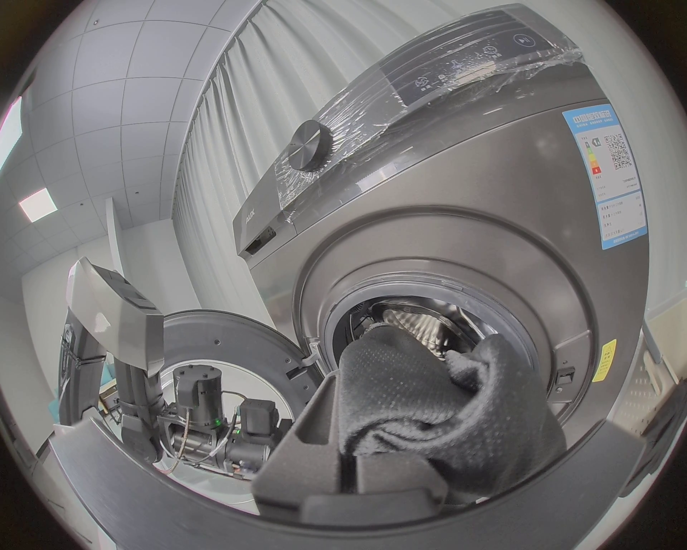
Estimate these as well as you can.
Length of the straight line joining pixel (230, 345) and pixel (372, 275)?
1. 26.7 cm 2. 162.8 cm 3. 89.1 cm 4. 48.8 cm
1. 26.7 cm
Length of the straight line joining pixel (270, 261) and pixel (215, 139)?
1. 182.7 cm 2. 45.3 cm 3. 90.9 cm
1. 182.7 cm
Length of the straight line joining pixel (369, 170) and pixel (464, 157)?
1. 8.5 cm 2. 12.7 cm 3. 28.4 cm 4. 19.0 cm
1. 8.5 cm
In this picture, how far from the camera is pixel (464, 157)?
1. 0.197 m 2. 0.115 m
2. 0.115 m
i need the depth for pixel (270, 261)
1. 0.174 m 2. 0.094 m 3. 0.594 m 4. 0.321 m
4. 0.321 m
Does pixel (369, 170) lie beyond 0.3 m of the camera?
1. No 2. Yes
1. No
